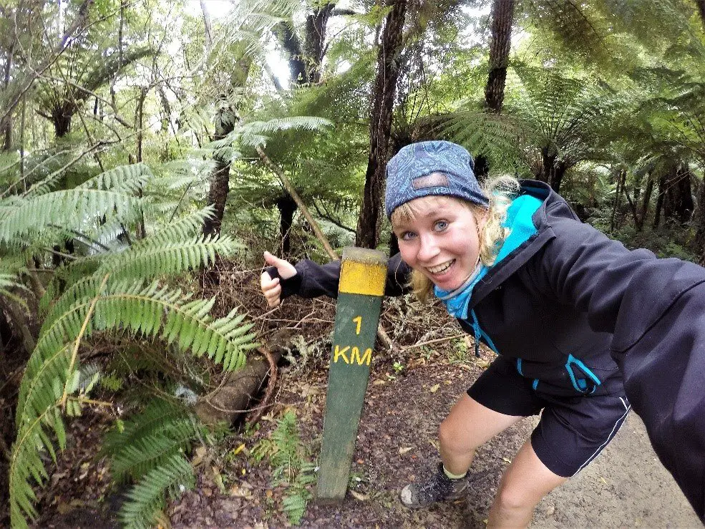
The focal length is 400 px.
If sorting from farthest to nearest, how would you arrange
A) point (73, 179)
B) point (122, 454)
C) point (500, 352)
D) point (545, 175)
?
point (545, 175) > point (73, 179) > point (122, 454) > point (500, 352)

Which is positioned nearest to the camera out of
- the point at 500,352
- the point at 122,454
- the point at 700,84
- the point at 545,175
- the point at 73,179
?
the point at 500,352

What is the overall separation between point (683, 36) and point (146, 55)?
460 cm

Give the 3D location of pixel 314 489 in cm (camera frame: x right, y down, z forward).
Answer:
(-22, 128, 227)

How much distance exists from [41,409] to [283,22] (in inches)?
136

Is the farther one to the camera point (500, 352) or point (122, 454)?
point (122, 454)

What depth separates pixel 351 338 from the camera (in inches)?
73.2

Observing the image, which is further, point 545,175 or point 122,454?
point 545,175

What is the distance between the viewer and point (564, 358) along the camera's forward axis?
1564 millimetres

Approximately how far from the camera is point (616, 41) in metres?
3.71

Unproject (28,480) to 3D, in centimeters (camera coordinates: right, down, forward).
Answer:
(-192, 128, 236)

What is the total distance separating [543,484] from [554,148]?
3.86 meters

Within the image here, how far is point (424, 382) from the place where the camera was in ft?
10.3

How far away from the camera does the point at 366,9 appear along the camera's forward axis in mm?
3307

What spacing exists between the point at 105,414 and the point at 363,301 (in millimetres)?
2189

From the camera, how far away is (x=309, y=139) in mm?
3615

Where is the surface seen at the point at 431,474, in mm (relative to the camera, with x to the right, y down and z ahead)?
(488, 1288, 2455)

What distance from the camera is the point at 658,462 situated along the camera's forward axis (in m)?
2.71

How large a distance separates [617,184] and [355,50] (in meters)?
7.18

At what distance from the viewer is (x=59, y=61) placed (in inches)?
125

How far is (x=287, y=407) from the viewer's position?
112 inches

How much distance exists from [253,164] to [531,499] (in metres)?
3.49

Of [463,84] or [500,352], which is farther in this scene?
[463,84]
